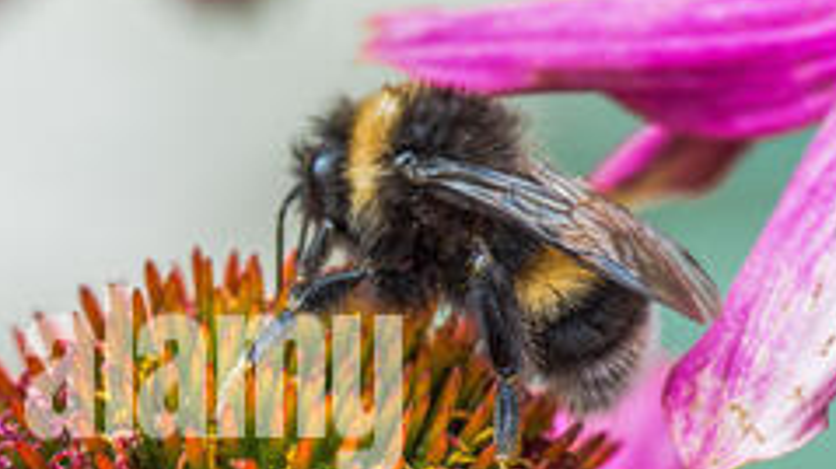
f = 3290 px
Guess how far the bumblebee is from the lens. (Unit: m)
0.138

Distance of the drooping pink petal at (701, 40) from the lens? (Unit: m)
0.137

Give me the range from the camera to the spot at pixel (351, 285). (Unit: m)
0.135

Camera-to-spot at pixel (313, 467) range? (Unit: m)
0.131

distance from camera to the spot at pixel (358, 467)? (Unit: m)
0.130

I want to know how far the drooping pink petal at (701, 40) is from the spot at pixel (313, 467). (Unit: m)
0.025

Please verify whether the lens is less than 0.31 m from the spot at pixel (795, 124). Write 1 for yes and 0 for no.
1

